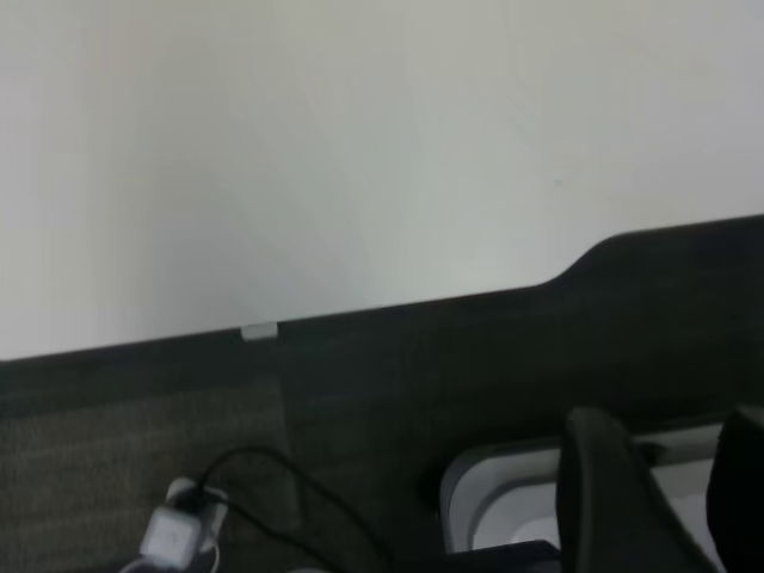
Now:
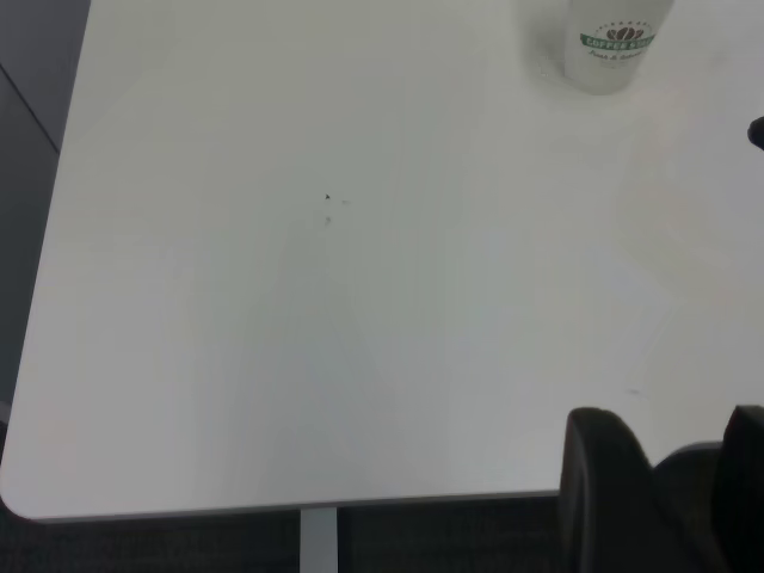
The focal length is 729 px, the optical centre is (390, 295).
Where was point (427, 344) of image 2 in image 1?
[341, 148]
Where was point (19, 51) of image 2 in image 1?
out of view
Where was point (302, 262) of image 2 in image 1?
[185, 54]
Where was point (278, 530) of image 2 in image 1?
hidden
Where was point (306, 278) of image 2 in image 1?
[192, 75]
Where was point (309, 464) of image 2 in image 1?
[229, 291]
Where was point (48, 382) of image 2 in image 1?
out of view
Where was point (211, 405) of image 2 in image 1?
[110, 235]
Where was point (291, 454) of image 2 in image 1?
[208, 281]
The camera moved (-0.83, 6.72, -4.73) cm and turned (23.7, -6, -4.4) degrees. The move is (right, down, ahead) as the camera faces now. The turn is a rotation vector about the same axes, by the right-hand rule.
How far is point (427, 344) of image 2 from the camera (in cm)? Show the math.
Match in image 1: (341, 148)
Lens distortion: small
Without the rotation = (341, 148) rotated by (-23.7, 6, 4.4) degrees = (418, 454)
Shift in y = 454 − 344 = 110 px
Pixels from centre = 454 − 295 = 159 px
Depth = (focal length × move down − pixels from centre × move ahead) / shift = (729 × 6.72 − 159 × (-4.73)) / 110 = (4898.88 − (-752.07)) / 110 = 5650.95 / 110 = 51.4 cm
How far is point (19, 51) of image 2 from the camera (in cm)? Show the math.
Match in image 1: out of view, so can't triangulate
Estimated depth ≈ 85.4 cm
